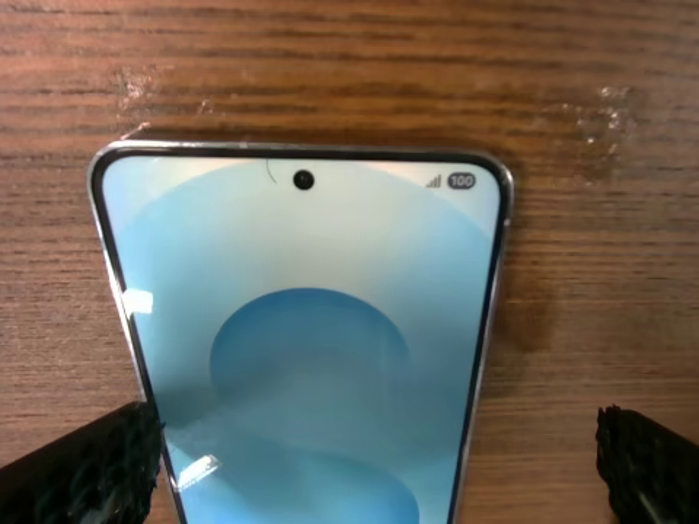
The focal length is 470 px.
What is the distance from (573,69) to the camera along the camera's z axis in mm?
79

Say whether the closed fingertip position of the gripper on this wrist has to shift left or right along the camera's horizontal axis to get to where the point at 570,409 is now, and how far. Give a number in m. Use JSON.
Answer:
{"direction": "right", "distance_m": 0.049}

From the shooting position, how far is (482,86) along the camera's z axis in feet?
0.262

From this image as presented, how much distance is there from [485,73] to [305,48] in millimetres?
30

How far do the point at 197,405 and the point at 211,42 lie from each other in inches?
2.80

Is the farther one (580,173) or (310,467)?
(310,467)

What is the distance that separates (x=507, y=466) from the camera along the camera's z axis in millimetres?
125

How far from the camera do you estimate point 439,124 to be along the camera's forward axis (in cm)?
8.3

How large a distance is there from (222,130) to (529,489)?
123 mm

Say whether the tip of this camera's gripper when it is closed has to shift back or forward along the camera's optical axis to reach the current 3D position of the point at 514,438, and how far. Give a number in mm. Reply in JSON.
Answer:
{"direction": "forward", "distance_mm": 25}

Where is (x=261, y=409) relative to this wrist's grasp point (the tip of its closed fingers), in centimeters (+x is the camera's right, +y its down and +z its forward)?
(-2.6, -0.2, 0.8)

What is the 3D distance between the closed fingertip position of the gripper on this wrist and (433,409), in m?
0.015

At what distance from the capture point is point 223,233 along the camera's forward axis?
85 mm

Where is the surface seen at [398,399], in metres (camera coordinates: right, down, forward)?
(0.011, 0.030, 0.102)

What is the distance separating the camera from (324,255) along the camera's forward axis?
8.7 centimetres

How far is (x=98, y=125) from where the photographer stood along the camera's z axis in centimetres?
8.3

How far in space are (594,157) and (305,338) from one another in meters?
0.066

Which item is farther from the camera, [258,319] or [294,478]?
[294,478]

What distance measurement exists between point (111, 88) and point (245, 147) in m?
0.024

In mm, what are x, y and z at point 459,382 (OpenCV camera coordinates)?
(24, 26, 101)

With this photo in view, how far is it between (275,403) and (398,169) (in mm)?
57

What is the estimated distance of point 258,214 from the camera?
0.083 m

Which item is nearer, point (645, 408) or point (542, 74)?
point (542, 74)

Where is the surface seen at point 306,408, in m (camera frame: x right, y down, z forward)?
(-0.009, 0.032, 0.103)

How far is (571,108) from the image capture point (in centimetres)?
8.2
